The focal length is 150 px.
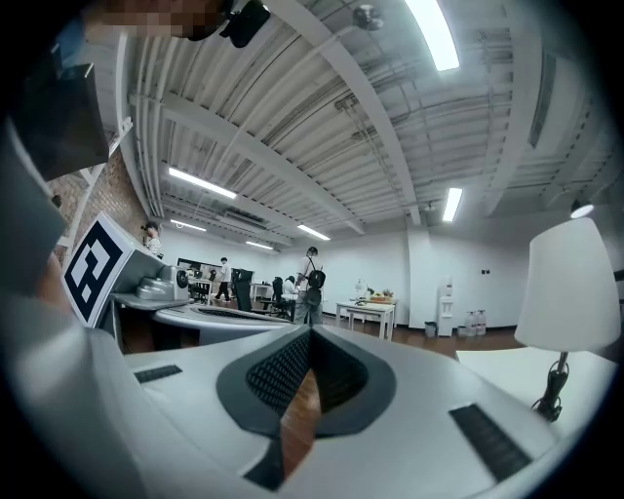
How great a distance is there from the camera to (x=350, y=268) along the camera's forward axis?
417.1cm

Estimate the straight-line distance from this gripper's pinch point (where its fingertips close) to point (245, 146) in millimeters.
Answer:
2215

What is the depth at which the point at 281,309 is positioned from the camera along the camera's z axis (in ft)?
11.795

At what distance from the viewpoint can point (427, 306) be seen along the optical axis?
8.513ft

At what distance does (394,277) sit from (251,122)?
4140mm

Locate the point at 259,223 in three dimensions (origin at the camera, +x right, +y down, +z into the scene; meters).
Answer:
(-1.545, -0.781, 4.336)

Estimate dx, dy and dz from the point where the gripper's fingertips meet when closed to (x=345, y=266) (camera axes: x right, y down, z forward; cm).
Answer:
(104.8, 46.2, 417.1)

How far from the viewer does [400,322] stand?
3.026 metres

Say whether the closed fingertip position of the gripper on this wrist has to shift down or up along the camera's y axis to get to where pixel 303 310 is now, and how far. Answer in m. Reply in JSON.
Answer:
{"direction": "down", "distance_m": 0.855}

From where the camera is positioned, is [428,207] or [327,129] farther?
[428,207]

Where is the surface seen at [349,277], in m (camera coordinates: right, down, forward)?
(1.125, 0.811, 4.127)

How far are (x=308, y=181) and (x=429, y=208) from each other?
217.7 centimetres

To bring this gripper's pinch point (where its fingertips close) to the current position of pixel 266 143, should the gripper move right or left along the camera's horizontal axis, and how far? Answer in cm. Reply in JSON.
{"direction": "left", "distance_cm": 62.7}

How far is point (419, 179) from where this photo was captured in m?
2.101

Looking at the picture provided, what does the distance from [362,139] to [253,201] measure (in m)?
2.724

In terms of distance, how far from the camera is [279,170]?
2023mm

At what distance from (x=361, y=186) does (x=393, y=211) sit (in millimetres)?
1242

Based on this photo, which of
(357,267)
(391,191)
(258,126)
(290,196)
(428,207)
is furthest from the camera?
(357,267)

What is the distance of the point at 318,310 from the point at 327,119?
2551 mm

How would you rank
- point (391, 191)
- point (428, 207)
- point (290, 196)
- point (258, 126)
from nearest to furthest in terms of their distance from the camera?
point (258, 126)
point (428, 207)
point (391, 191)
point (290, 196)

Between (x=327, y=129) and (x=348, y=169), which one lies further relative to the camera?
(x=348, y=169)

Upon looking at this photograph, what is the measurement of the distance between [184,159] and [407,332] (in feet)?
18.459

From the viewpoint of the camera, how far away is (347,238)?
442.0 centimetres

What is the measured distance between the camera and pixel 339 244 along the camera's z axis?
4.560 m

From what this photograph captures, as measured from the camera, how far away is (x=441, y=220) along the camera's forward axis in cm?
275.6

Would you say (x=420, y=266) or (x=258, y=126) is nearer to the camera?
(x=258, y=126)

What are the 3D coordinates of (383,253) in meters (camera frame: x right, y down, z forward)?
(1.924, 0.124, 3.642)
